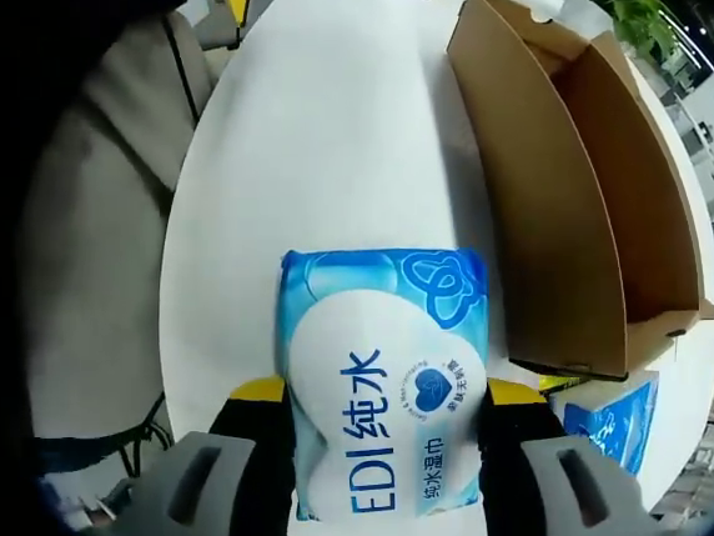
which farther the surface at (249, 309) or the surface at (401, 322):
the surface at (249, 309)
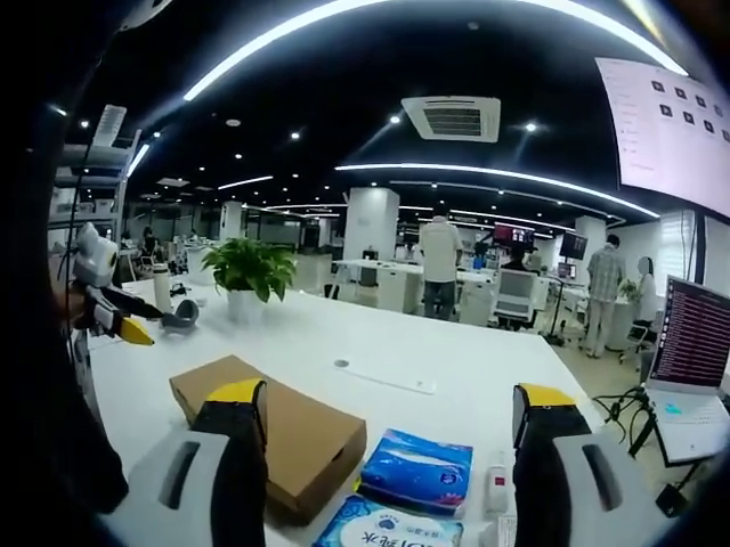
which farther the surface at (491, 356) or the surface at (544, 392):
the surface at (491, 356)
